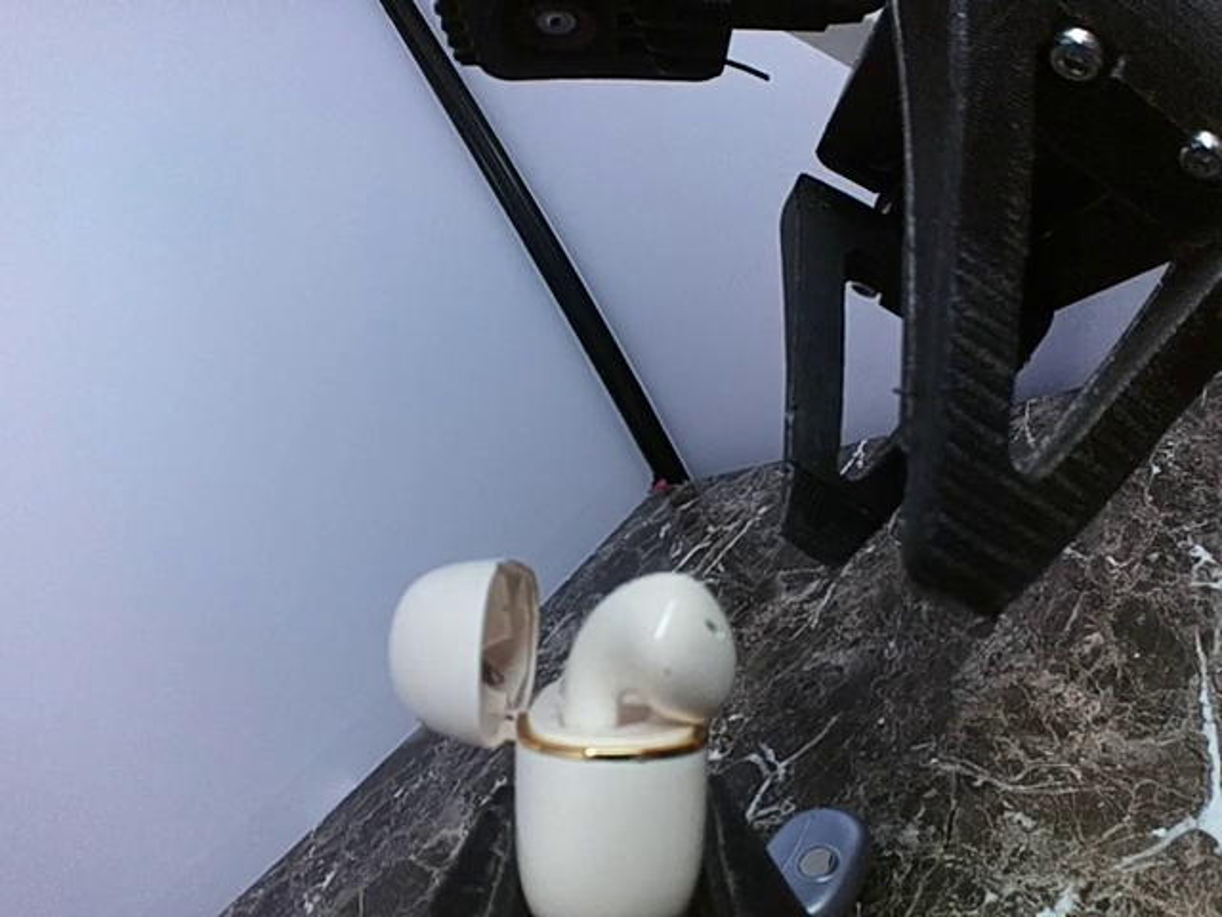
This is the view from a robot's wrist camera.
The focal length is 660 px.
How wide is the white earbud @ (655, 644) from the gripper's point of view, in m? That'd be about 0.017 m.
